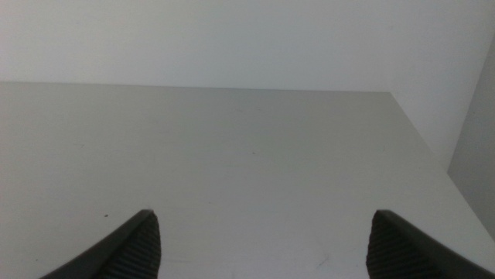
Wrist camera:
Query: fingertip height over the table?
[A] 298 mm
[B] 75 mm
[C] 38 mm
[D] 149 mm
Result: [D] 149 mm
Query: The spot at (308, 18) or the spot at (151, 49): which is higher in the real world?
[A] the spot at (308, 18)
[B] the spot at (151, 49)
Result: [A] the spot at (308, 18)
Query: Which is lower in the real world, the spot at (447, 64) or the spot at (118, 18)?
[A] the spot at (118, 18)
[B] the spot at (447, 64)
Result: [B] the spot at (447, 64)
